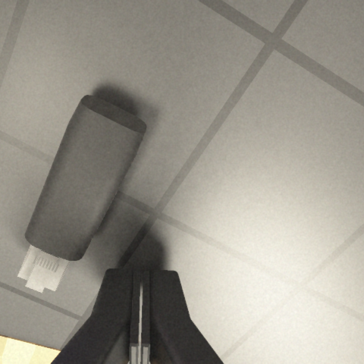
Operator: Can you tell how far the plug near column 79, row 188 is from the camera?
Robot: 7.4 centimeters
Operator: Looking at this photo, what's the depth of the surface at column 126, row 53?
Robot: 7.2 centimeters
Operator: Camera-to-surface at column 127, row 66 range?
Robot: 7.4 centimeters
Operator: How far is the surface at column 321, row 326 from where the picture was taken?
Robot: 11.4 centimeters
